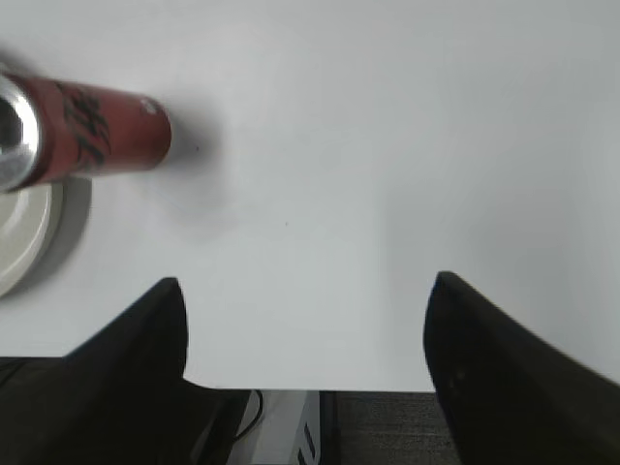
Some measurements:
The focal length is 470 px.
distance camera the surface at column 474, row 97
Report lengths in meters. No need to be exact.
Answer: That's 0.31 m.
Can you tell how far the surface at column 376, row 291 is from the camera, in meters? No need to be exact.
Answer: That's 0.34 m.
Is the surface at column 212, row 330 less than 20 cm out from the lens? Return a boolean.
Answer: False
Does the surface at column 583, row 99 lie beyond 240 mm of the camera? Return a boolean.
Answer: True
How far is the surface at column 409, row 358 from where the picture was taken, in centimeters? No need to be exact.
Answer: It's roughly 35 cm from the lens.
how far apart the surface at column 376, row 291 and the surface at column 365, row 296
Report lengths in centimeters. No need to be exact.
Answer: It's about 1 cm.
